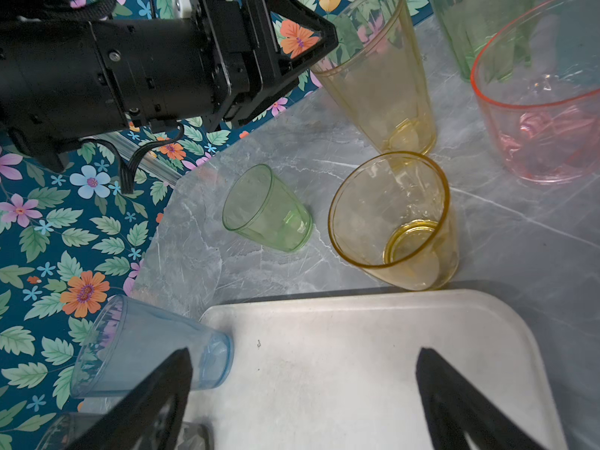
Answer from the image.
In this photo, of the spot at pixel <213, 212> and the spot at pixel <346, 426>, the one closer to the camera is the spot at pixel <346, 426>.
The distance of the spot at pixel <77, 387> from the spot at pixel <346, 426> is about 0.23m.
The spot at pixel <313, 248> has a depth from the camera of 0.32m.
